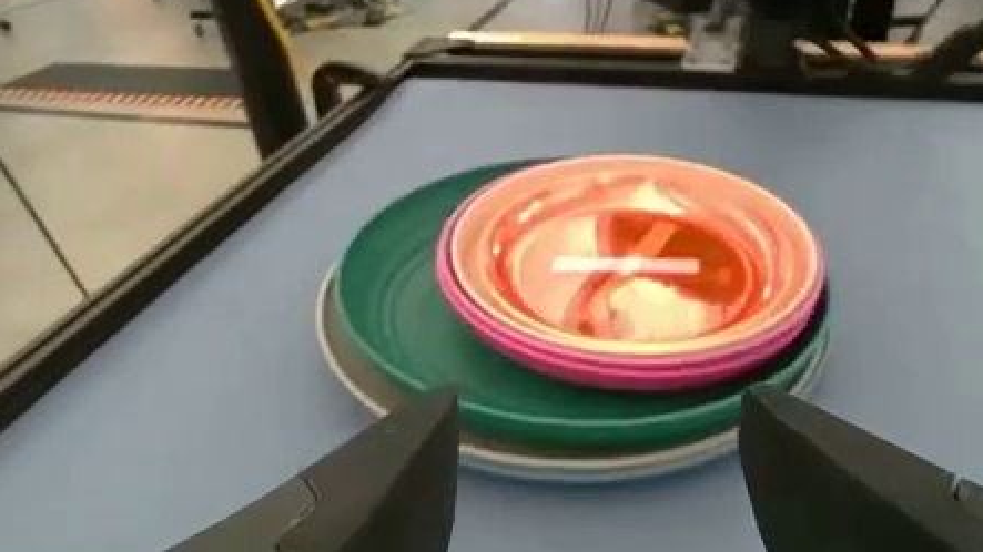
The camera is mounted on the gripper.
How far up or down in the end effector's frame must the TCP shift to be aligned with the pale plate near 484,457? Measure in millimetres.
down by 106
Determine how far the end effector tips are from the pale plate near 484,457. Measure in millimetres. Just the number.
196
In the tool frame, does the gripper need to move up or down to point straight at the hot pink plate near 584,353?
down
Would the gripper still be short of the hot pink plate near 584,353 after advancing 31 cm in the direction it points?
No
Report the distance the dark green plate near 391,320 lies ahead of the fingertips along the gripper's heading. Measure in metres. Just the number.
0.258
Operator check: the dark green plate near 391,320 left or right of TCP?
left
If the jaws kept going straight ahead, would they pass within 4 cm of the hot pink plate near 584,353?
No
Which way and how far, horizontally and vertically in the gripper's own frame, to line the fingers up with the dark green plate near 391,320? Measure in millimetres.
left by 86 and down by 82
